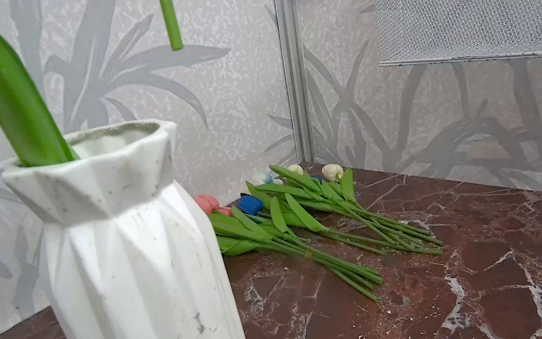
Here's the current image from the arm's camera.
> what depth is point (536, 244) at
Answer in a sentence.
The camera's distance to point (536, 244) comes out to 0.443 metres.
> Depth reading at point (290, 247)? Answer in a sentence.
The range from the camera to point (290, 247) is 0.531 metres.
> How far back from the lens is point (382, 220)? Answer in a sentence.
As far as I can tell, point (382, 220) is 0.564 metres from the camera.
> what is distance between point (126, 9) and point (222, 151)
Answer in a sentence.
The vector from point (126, 9) to point (222, 151) has a length of 0.268 metres.
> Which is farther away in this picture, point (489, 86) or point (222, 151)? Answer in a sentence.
Of point (489, 86) and point (222, 151), the camera is farther from point (222, 151).
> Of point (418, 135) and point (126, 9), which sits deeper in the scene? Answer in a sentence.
Seen from the camera, of point (418, 135) and point (126, 9) the further one is point (418, 135).
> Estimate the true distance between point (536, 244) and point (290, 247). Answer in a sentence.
Between point (536, 244) and point (290, 247), the distance is 0.321 metres.
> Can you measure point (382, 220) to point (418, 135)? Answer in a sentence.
Measured in 3D, the distance from point (382, 220) to point (418, 135) is 0.254 metres.
